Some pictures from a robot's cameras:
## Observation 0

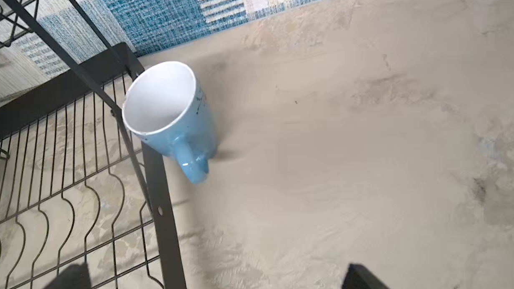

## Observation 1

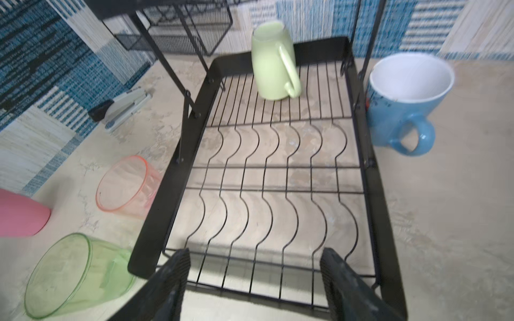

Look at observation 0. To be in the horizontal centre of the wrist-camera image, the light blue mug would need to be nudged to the right.
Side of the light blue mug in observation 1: right.
